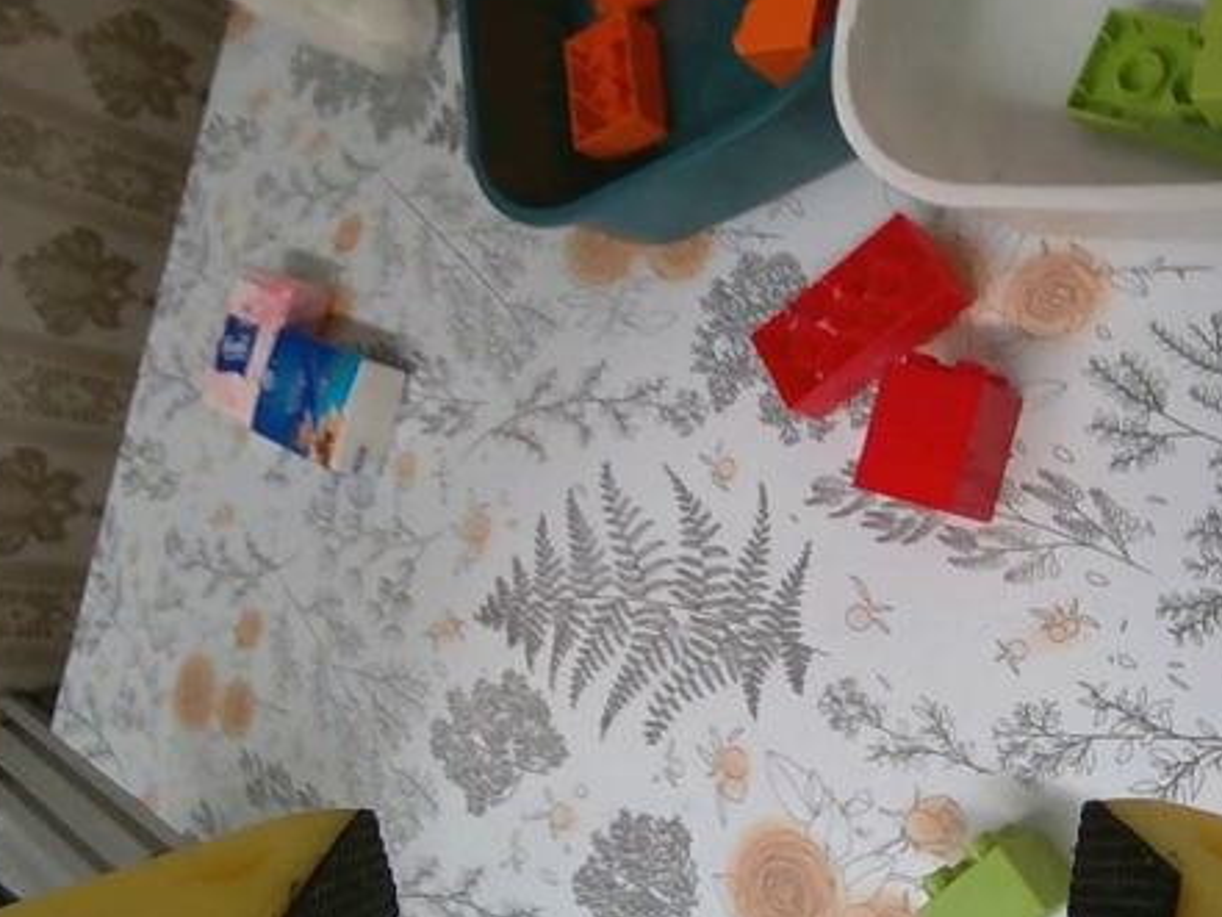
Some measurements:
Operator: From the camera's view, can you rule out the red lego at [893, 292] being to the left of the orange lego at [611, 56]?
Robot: Yes.
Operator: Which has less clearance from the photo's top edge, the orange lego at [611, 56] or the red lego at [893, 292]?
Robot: The orange lego.
